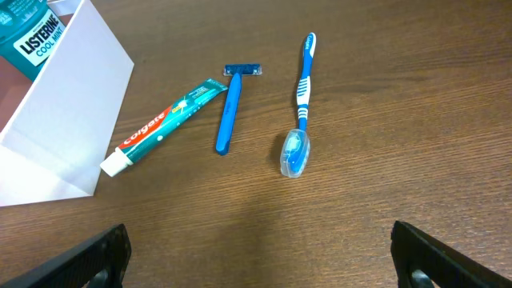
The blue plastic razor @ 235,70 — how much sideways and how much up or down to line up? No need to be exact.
left: 2 cm; up: 2 cm
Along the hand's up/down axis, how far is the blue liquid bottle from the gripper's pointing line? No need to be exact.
up: 7 cm
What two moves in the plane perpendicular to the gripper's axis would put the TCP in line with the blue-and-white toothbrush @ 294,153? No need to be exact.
right: 3 cm; down: 2 cm
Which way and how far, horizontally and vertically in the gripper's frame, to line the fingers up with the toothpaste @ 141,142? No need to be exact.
left: 11 cm; down: 3 cm
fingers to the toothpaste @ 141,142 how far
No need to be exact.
19 cm
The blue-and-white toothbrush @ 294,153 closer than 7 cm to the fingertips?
no
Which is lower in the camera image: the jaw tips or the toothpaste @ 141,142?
the jaw tips
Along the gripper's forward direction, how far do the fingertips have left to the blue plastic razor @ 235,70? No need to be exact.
23 cm
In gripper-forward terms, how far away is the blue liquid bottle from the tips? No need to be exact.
19 cm
